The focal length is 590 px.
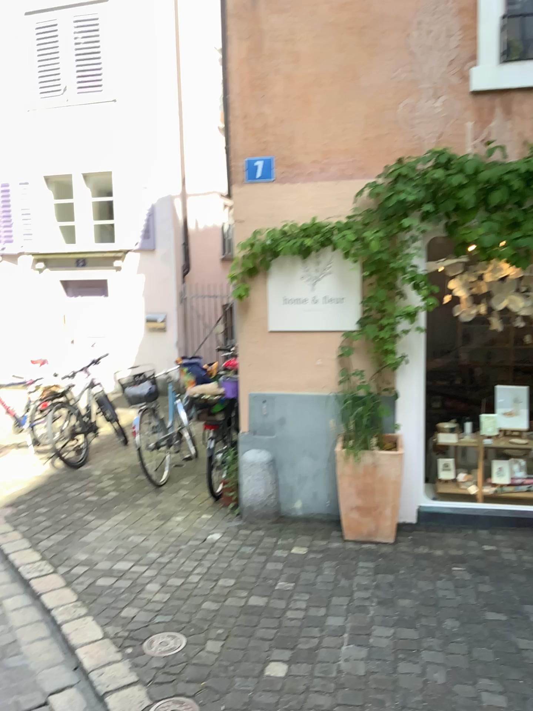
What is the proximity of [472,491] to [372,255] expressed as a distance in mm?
1937

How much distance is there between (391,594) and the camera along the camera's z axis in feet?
10.1

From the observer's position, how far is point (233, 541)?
3852 mm

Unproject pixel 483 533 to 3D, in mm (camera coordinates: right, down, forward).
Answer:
(1420, 1185, 3916)

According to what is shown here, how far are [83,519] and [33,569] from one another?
776 mm

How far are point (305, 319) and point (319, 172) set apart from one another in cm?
99

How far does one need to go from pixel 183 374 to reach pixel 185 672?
250 cm

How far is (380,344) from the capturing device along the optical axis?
3.96 meters

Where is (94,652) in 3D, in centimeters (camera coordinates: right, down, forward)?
(-76, 131, 260)

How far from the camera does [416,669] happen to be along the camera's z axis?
2.40 m

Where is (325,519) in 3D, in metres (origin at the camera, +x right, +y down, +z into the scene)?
(0.41, 1.19, 4.26)

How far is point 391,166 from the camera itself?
3770 millimetres

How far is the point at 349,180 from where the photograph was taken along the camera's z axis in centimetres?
393

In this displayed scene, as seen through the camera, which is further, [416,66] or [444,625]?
[416,66]

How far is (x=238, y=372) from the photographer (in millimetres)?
4316

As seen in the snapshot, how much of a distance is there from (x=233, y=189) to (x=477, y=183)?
5.24ft

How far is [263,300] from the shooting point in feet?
13.6

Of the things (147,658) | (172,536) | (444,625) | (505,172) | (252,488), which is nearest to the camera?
(147,658)

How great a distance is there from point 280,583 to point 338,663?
0.82 m

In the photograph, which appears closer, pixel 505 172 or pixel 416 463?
pixel 505 172

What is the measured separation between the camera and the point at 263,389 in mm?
4250

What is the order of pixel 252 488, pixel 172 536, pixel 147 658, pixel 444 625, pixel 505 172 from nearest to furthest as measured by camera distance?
1. pixel 147 658
2. pixel 444 625
3. pixel 505 172
4. pixel 172 536
5. pixel 252 488

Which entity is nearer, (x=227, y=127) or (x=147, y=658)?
(x=147, y=658)
